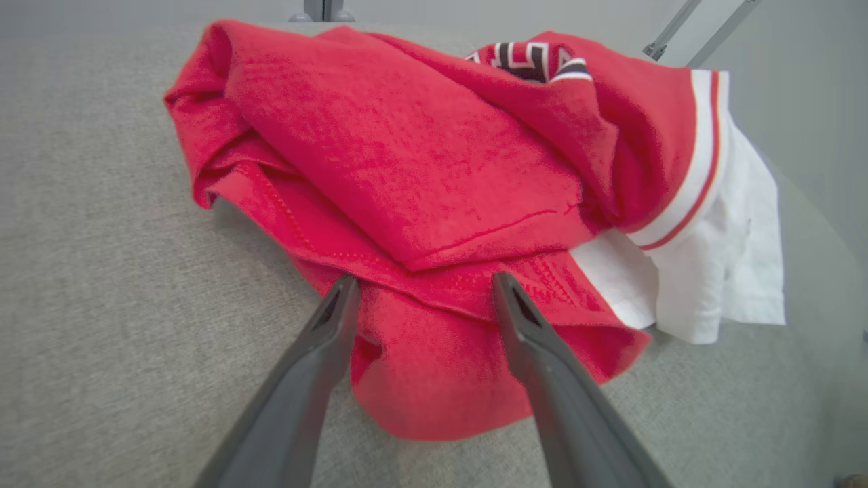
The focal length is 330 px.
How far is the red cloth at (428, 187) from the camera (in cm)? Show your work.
Physical size ≈ 14.6 cm
Opposite edges: (419, 439), (433, 50)
Size in the image = √((433 - 419)² + (439 - 50)²) = 389 px
Depth = focal length × physical size / size in the image = 330 × 14.6 / 389 = 12.4 cm
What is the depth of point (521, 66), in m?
0.142
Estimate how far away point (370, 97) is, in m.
0.113
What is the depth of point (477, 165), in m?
0.128
